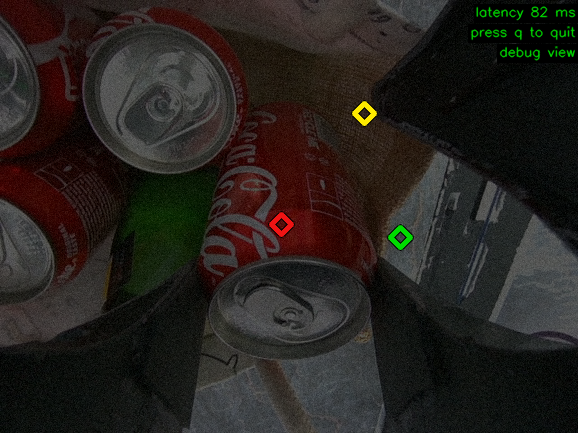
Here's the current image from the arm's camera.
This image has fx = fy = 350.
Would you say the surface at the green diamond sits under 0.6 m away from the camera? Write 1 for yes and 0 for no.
1

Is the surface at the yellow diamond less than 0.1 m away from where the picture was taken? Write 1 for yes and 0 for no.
0

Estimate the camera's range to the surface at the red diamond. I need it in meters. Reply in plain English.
About 0.109 m from the camera.

